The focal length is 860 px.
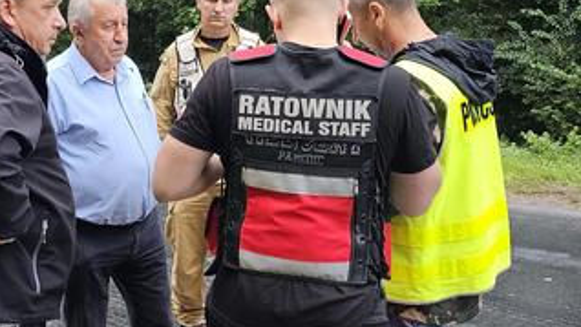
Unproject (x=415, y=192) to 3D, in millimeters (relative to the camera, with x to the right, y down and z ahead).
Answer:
(354, 82, 2540)

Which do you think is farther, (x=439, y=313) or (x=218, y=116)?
(x=439, y=313)

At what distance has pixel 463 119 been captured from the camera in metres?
2.81

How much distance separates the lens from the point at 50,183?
8.75 ft

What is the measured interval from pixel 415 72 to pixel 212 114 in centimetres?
73

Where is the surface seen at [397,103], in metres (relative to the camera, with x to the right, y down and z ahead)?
(0.28, -0.16, 2.34)

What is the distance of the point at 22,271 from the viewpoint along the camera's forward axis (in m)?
2.58

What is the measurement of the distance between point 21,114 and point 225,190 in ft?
2.15

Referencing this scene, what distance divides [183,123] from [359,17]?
0.86m

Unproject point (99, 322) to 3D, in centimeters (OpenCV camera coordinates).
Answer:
(-79, 66, 352)

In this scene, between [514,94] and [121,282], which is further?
[514,94]

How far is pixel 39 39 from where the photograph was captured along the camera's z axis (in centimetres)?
274

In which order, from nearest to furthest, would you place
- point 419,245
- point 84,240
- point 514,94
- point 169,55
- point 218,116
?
point 218,116
point 419,245
point 84,240
point 169,55
point 514,94

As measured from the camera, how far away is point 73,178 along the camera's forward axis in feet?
11.1

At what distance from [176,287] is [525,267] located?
2.97 m

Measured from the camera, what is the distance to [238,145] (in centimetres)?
234

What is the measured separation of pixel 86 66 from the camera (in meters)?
3.44

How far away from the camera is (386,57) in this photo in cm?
299

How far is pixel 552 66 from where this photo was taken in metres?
15.6

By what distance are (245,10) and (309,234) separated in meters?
16.5

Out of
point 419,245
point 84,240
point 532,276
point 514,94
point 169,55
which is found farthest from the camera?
point 514,94

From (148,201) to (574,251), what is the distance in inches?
176

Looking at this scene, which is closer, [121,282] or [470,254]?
[470,254]
